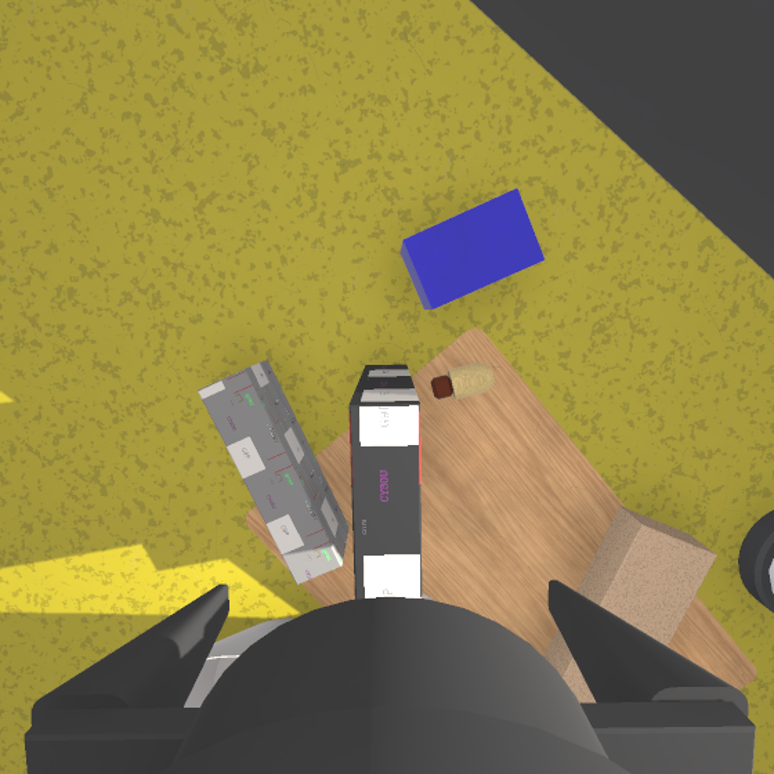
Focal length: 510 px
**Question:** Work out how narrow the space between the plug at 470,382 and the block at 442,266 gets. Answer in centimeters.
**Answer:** 5

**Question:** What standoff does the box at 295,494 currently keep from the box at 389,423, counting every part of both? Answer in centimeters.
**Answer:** 2

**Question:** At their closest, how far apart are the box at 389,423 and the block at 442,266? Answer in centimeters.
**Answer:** 4

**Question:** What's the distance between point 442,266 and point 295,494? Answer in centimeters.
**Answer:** 17

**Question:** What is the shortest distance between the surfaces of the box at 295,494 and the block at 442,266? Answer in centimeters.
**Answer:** 12

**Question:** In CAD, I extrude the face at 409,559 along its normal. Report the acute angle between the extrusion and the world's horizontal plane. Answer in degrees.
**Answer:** 90

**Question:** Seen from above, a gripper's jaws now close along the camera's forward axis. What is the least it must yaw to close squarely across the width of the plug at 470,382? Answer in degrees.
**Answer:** 14

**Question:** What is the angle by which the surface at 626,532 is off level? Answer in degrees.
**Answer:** 90

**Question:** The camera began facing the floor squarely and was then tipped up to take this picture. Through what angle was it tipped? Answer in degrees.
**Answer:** 9

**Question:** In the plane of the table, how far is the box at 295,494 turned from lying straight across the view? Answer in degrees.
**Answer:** 66

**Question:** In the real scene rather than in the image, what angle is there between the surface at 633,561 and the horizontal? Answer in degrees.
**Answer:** 1

